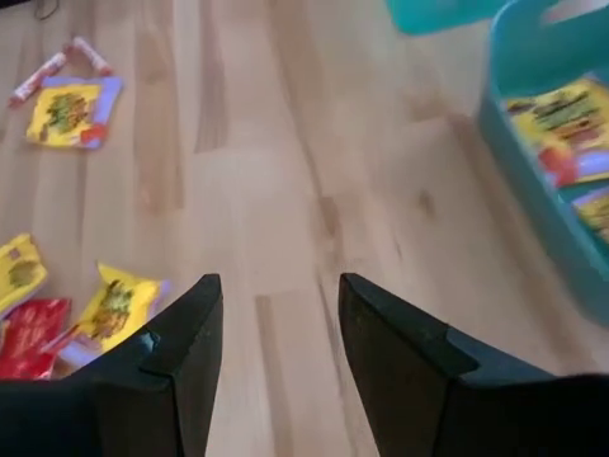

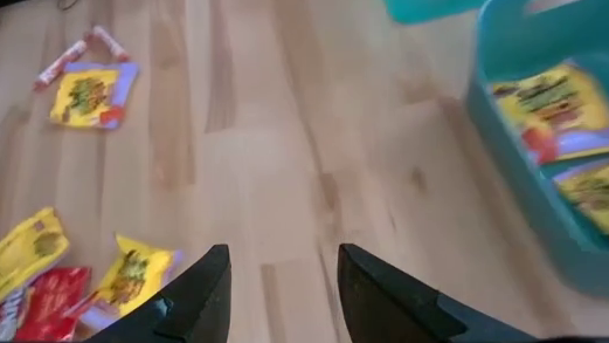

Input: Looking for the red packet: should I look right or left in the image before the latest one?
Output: left
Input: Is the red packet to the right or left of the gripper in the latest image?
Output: left
